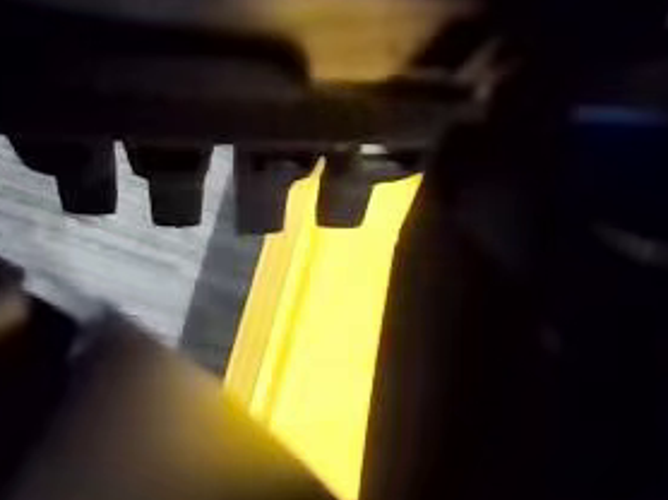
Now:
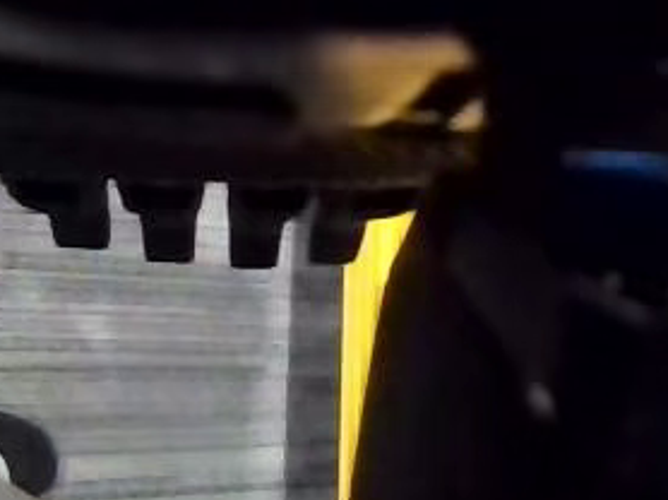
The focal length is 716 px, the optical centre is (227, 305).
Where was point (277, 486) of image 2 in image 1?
hidden
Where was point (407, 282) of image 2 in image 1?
on the gripper
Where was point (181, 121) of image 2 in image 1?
on the gripper
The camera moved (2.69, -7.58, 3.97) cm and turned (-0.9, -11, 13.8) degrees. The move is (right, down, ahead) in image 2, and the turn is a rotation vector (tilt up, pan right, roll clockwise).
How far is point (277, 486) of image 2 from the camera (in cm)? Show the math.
Same point in image 1: hidden, so can't triangulate
Estimated depth ~ 72.2 cm
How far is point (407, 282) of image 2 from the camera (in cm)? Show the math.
Same point in image 1: it moves with the camera, so can't triangulate
Estimated depth ~ 6.0 cm
